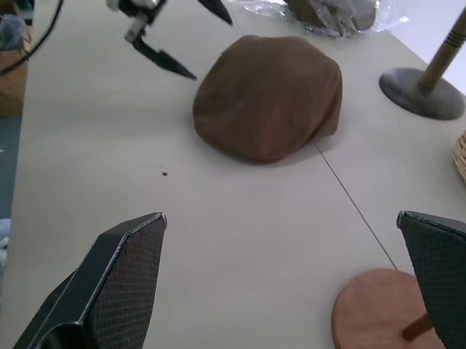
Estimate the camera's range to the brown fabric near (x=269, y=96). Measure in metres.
0.430 metres.

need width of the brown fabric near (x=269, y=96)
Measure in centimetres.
Just about 20.2 centimetres.

